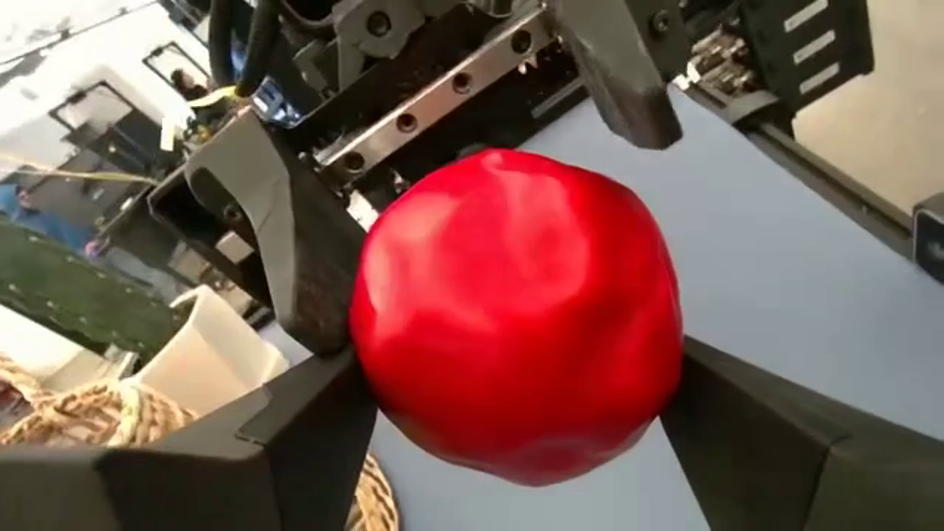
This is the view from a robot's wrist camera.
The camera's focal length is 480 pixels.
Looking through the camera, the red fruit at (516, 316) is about 7.6 centimetres away.
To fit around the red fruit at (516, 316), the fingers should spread 6.0 centimetres.
